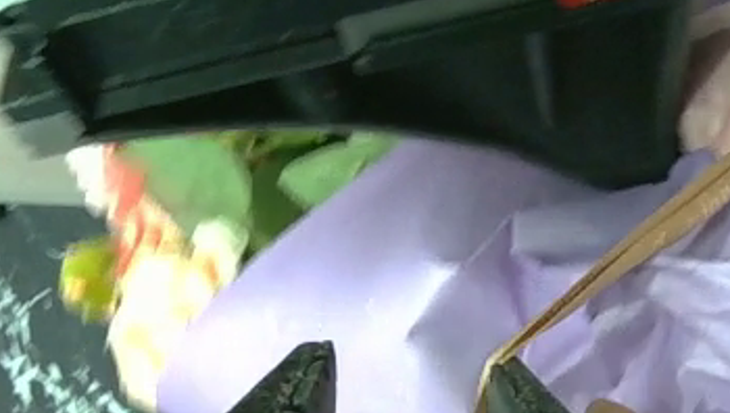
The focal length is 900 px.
depth of point column 472, row 101 = 0.16 metres.
point column 328, row 397 depth estimate = 0.13 metres.
range point column 328, row 397 to point column 132, row 134 = 0.05 metres.
closer to viewer point column 51, row 30 vs point column 447, row 395 = Point column 51, row 30.
measured depth of point column 603, row 403 = 0.16 metres.
range to point column 19, row 222 = 0.57 metres.
point column 132, row 134 z distance from camera = 0.15 metres.
